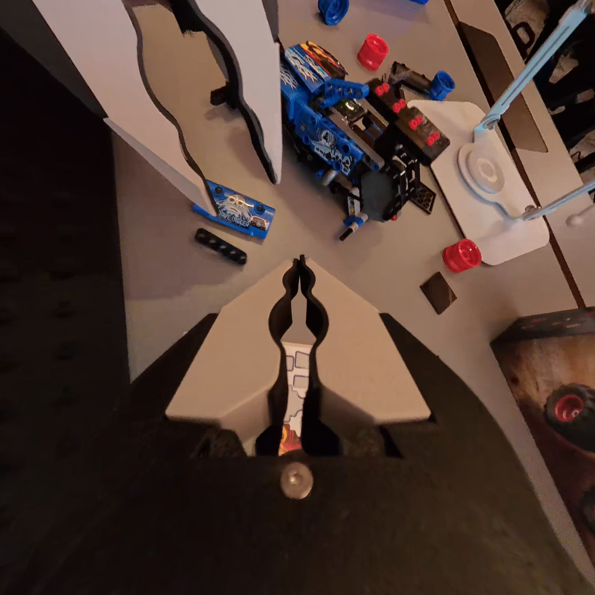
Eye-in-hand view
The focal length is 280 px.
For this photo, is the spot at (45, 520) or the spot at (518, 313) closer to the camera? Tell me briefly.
The spot at (45, 520).

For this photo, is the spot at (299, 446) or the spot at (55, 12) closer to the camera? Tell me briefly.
The spot at (55, 12).

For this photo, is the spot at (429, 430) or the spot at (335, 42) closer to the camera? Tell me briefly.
The spot at (429, 430).

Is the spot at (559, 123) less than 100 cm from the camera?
no

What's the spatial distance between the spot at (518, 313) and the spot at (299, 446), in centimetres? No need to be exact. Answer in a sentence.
The distance is about 29 cm.

